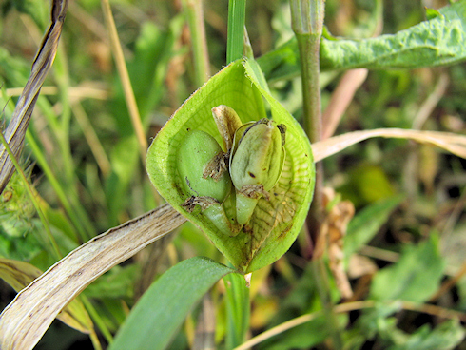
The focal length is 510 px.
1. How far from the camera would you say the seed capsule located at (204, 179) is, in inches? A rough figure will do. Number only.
2
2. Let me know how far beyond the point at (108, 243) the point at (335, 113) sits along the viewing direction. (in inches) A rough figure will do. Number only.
1
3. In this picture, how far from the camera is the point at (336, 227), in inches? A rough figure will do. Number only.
3
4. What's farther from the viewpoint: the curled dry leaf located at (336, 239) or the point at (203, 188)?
curled dry leaf located at (336, 239)
